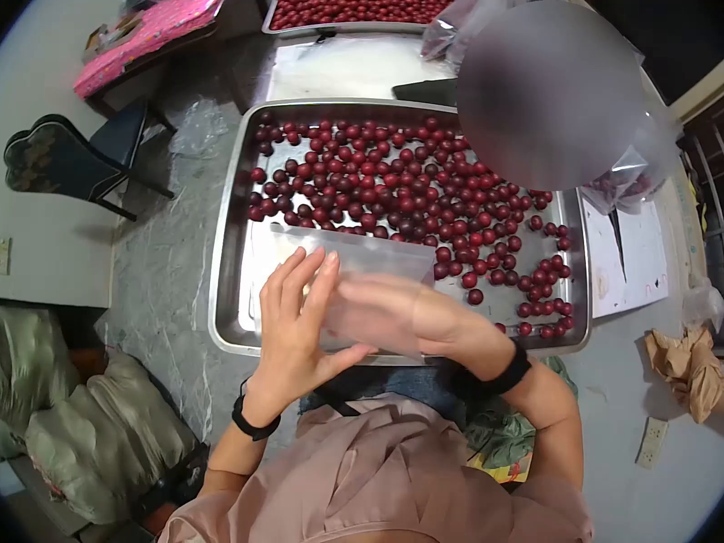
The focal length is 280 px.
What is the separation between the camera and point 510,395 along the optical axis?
0.247 metres

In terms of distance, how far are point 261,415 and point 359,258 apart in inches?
7.72

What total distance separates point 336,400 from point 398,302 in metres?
0.358

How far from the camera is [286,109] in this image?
0.392 meters

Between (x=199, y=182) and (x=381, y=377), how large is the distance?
4.761 feet

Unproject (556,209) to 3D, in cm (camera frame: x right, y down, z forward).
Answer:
(36.0, -11.3, 41.5)

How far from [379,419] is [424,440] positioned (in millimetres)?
72

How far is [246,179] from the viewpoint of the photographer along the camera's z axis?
15.18 inches

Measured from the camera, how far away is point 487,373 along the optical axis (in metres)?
0.239

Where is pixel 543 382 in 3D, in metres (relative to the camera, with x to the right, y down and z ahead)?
(0.193, 0.119, 0.234)

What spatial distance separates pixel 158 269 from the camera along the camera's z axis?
1.204m

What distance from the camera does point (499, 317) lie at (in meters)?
0.384

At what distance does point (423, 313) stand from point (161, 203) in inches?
64.63

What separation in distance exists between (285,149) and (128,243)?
150.5 cm

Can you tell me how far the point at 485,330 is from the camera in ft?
0.732

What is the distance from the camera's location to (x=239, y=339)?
350 millimetres

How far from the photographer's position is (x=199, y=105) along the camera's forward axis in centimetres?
126.9

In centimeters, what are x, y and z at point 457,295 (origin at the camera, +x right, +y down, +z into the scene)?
(14.0, 3.6, 39.4)
